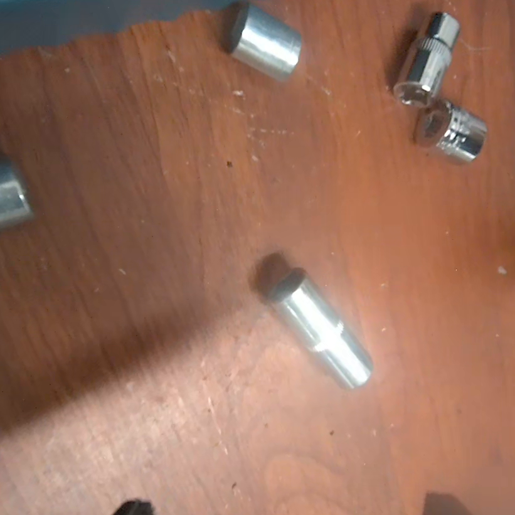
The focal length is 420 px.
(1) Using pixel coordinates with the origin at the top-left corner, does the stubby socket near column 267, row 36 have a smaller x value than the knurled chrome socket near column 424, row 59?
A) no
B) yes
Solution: B
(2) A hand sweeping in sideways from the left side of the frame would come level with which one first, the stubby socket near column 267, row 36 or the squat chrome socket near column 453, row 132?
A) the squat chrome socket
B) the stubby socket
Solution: B
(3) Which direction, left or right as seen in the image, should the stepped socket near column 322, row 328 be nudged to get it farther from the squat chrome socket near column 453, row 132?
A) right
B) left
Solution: B
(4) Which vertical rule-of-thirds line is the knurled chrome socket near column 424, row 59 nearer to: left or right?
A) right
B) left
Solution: A
